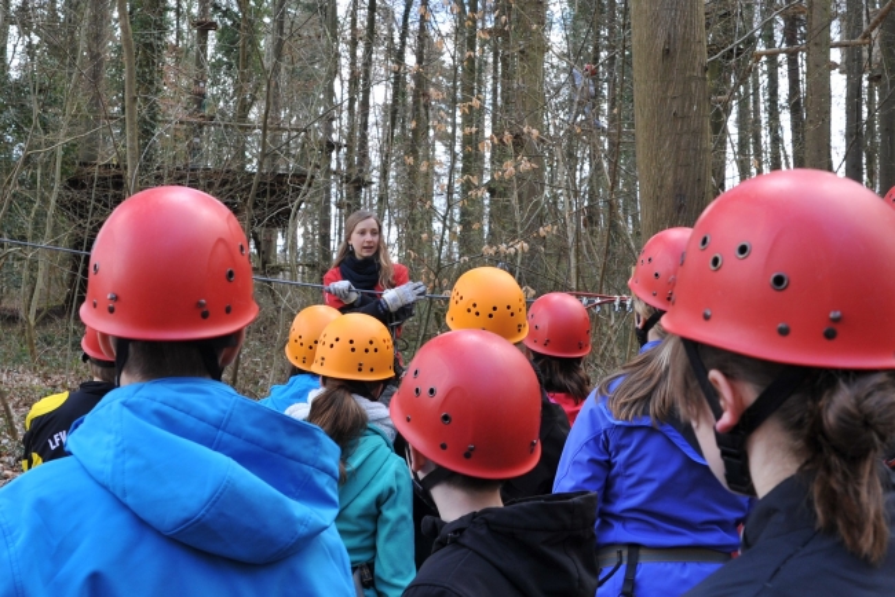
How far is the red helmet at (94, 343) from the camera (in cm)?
350.0
